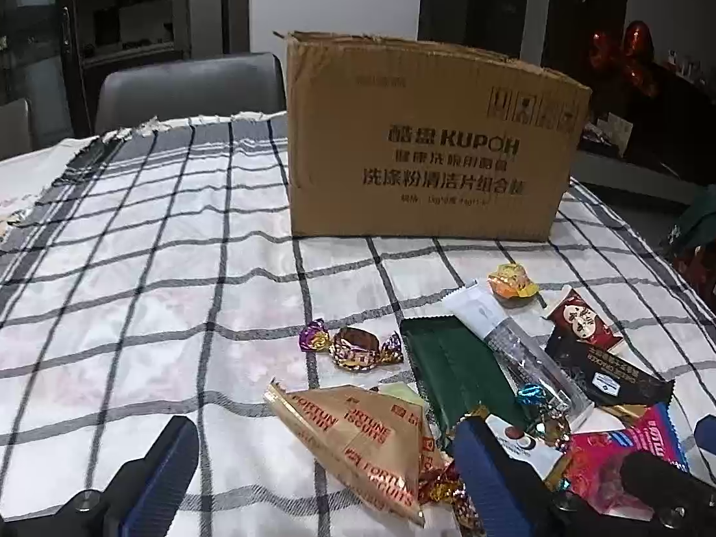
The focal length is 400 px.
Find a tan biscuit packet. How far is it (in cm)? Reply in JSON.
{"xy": [364, 435], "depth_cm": 13.1}
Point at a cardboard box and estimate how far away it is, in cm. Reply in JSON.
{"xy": [407, 136], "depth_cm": 25.2}
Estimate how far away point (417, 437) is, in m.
0.140
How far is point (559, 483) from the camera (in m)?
0.139
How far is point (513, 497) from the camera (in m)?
0.075
